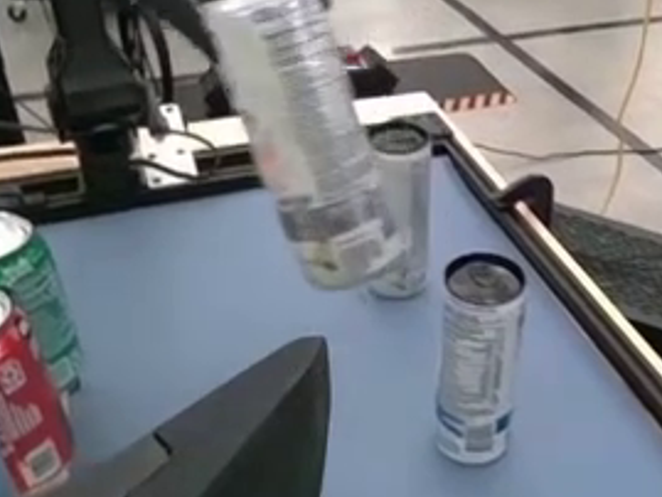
[INFO] depth reading for pixel (139, 286): 30.9 inches
[INFO] pixel (203, 20) depth estimate: 15.4 inches
[INFO] distant one of pixel (567, 495), pixel (468, 57): pixel (468, 57)
[INFO] point-to-point distance pixel (468, 57)–pixel (271, 121): 122.3 inches
[INFO] nearer item, pixel (97, 402) vs pixel (271, 121): pixel (271, 121)
